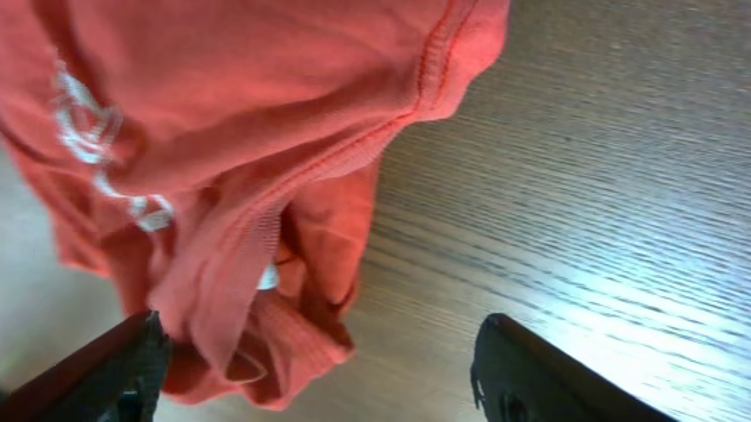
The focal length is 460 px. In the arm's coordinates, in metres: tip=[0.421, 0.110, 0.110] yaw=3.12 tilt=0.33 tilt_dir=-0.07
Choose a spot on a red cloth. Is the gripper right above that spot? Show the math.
Red cloth: at (217, 53)
Spot straight below the gripper: (410, 147)
Gap right in the picture ≈ -0.063 m
Gap up in the picture ≈ 0.044 m
Picture right, in the arm's axes = (cos(yaw), sin(yaw)) = (cos(3.12), sin(3.12)) = (-1.000, 0.022)
Picture up, in the arm's axes = (-sin(yaw), cos(yaw)) = (-0.022, -1.000)
Move = gap right * picture right + gap up * picture up = -0.063 * (-1.000, 0.022) + 0.044 * (-0.022, -1.000) = (0.062, -0.045) m
New position = tip + move = (0.421, 0.110) + (0.062, -0.045) = (0.483, 0.065) m
Length of the move = sqrt(0.062^2 + (-0.045)^2) = 0.077 m
Lined up (within 0.02 m)? 0.077 >= 0.02, so no
